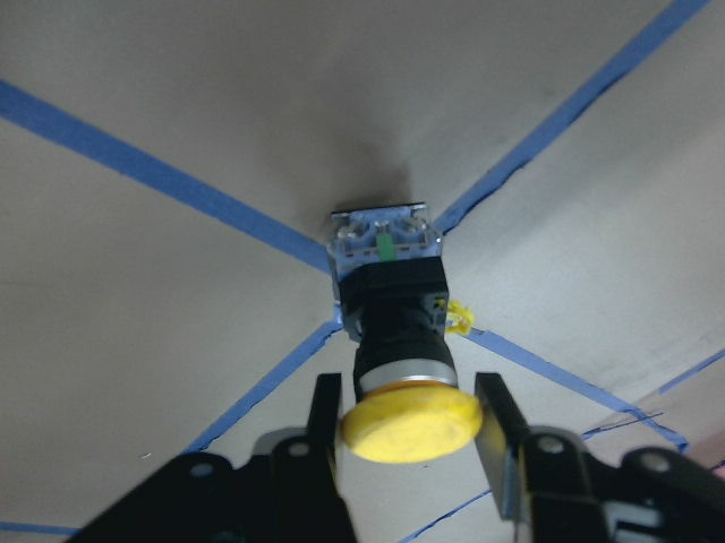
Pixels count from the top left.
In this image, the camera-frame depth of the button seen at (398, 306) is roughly 14.8 cm.
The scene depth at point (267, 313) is 20.9 cm.
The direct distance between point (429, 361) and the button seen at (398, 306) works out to 2.1 cm.
